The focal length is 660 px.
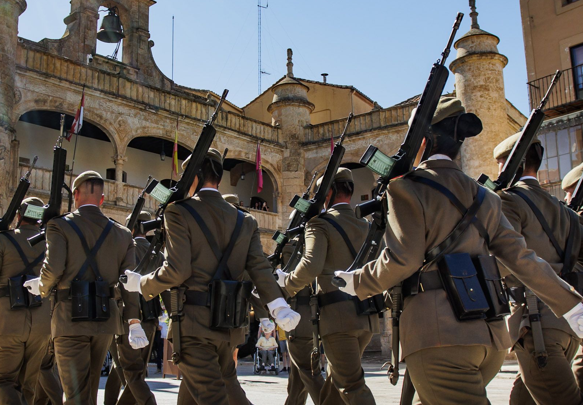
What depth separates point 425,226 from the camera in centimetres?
255

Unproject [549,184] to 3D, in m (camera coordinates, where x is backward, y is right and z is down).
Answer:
(-18.47, 7.41, -0.52)

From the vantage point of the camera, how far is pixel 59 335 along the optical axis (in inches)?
170

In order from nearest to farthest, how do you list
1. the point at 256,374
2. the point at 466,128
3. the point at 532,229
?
1. the point at 466,128
2. the point at 532,229
3. the point at 256,374

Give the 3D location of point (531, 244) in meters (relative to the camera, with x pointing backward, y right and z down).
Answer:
(-3.45, 1.29, 0.23)

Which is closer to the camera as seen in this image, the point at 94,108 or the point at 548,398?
the point at 548,398

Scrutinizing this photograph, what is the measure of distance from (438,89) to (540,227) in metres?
0.99

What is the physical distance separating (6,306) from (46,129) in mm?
19564

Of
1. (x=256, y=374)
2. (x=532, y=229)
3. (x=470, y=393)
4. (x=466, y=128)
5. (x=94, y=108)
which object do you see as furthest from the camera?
(x=94, y=108)

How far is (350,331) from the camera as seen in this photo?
14.4ft

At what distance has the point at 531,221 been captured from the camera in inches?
138

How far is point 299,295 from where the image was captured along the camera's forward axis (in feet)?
18.4

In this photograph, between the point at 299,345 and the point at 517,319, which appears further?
the point at 299,345

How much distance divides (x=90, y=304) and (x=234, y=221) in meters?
1.17

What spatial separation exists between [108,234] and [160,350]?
1285cm

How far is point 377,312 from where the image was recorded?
456 cm

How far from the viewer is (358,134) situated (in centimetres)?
2500

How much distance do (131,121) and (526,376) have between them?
21237mm

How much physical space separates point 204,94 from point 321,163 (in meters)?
6.52

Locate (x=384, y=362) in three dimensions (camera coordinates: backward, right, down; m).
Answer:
(-21.61, 3.11, 5.33)

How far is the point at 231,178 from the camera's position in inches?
1073

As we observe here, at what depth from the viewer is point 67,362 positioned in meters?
4.26

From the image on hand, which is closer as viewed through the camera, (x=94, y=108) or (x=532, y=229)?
(x=532, y=229)
